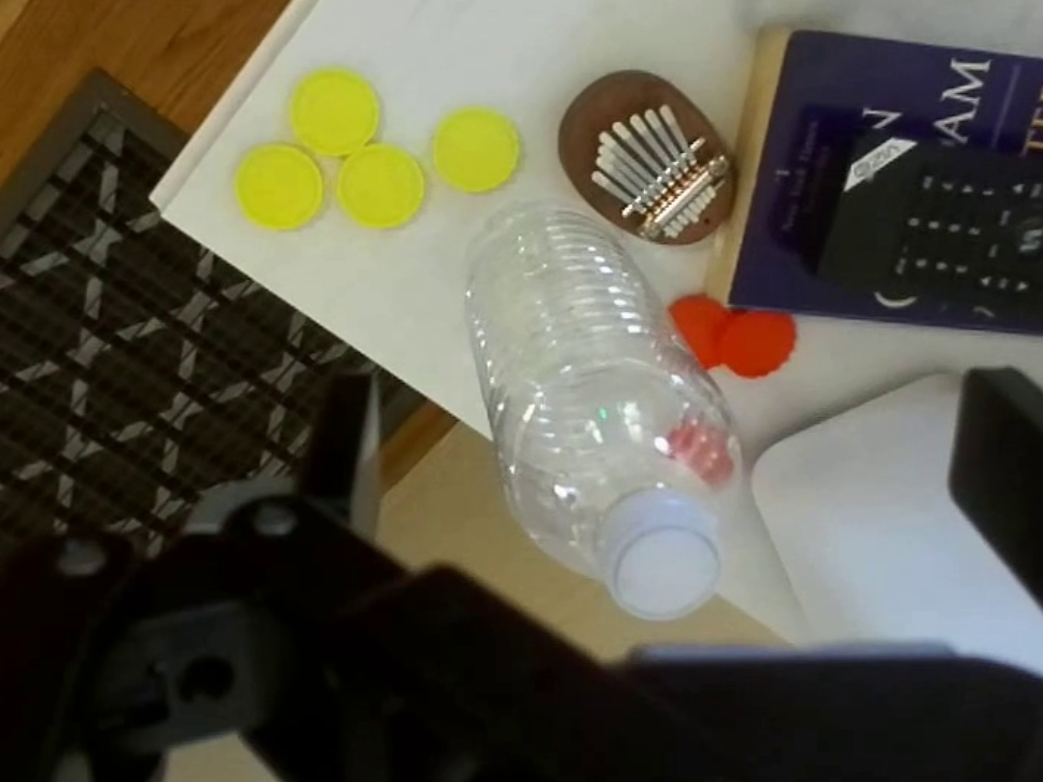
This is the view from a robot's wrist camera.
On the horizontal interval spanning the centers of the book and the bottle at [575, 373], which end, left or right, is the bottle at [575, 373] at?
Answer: left
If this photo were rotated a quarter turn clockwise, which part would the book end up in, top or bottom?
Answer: bottom
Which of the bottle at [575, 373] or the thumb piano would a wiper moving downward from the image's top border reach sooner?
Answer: the thumb piano
